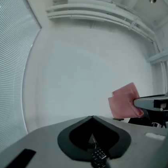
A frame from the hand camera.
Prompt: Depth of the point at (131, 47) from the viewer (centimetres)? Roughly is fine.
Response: 113 centimetres

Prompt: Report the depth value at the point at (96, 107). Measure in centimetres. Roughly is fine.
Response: 101 centimetres

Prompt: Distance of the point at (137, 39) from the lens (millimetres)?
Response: 1155 millimetres

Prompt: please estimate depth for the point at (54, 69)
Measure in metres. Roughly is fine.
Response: 1.08 metres

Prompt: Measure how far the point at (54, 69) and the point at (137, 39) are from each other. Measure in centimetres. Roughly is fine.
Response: 242 centimetres

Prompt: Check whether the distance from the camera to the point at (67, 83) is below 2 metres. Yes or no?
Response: yes

